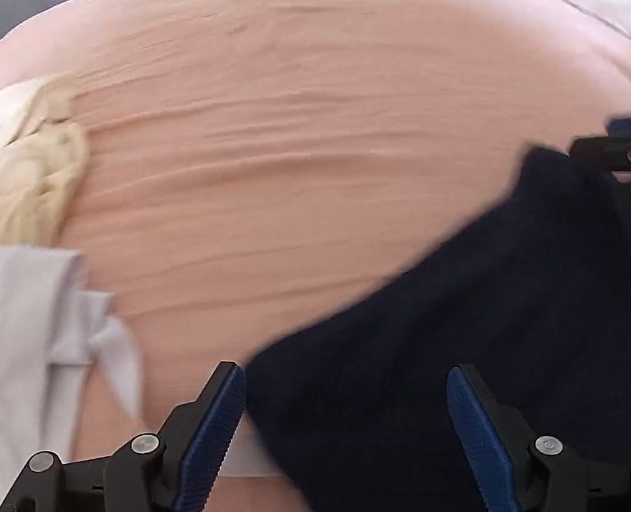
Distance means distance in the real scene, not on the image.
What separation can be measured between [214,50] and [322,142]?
19.3 cm

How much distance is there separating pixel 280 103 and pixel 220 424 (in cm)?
26.3

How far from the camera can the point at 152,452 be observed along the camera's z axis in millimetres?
71

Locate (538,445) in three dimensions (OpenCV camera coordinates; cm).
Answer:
(5.0, 4.3, 6.7)

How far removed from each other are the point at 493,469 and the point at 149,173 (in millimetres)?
273

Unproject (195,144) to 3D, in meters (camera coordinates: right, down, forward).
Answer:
(-0.093, -0.085, 0.272)

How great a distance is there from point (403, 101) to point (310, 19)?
0.186 metres

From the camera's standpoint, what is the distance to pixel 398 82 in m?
0.311

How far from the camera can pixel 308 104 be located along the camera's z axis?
292 millimetres

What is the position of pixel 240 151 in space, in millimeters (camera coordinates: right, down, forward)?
(-55, -76, 266)

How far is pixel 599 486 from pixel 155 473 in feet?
0.321

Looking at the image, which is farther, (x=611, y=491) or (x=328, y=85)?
(x=328, y=85)

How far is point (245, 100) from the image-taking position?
0.297 meters

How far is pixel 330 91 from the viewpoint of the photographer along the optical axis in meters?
0.302

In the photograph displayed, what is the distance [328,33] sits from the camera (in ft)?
1.184

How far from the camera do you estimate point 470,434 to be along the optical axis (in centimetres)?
8.9

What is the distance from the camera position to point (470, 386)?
0.319 ft

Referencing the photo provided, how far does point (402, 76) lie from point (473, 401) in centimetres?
30.7

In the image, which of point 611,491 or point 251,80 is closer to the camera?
point 611,491

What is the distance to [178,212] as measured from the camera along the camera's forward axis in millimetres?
239
